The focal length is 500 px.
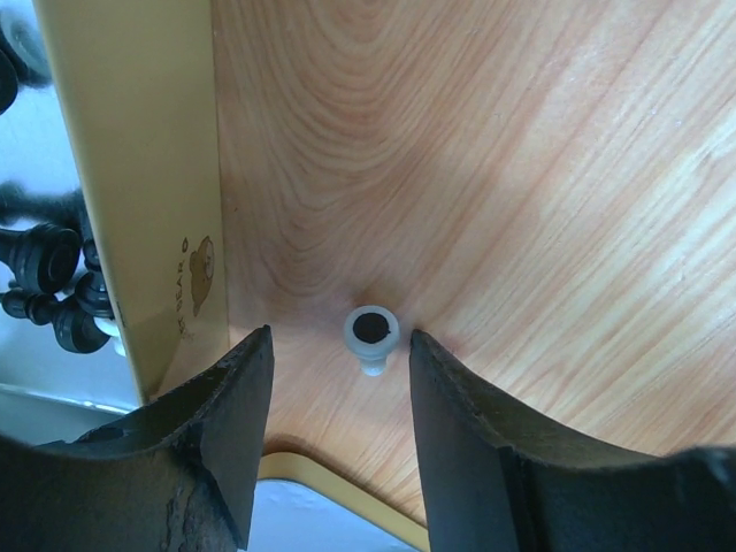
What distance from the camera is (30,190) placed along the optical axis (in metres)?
0.13

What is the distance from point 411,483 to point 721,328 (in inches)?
4.96

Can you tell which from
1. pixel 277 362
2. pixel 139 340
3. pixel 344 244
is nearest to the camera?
pixel 139 340

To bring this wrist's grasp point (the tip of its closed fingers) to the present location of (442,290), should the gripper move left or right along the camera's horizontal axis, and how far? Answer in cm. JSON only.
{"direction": "right", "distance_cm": 2.8}

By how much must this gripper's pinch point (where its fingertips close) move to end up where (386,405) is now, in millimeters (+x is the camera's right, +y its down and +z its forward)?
(15, 26, 24)

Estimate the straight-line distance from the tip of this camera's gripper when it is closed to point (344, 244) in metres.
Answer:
0.03

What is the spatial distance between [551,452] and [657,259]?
80mm

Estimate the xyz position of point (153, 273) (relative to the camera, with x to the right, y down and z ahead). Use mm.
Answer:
(-40, -1, 91)

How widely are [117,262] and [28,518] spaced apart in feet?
0.16

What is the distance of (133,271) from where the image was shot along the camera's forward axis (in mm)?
83

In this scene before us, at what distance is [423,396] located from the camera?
0.12 metres

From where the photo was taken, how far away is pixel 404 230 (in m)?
0.13

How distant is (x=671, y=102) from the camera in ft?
0.33

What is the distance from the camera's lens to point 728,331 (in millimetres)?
136

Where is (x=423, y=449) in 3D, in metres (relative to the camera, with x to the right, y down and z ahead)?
(0.013, 0.041, 0.118)

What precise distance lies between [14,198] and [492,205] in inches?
5.01

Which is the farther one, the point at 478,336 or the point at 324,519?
the point at 324,519

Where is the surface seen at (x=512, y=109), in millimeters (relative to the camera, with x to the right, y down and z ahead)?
(30, -34, 105)

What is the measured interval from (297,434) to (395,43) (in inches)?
5.73

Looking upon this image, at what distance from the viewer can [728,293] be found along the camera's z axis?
0.421 feet

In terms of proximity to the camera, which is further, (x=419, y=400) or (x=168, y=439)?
(x=419, y=400)

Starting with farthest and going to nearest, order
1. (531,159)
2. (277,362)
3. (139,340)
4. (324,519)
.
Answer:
1. (324,519)
2. (277,362)
3. (531,159)
4. (139,340)

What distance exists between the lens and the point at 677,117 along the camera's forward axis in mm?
102

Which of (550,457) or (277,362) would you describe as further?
(277,362)

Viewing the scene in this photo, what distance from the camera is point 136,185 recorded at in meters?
0.08

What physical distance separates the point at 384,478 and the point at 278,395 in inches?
2.50

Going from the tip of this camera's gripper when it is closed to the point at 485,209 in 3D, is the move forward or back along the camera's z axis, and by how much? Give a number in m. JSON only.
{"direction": "back", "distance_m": 0.029}
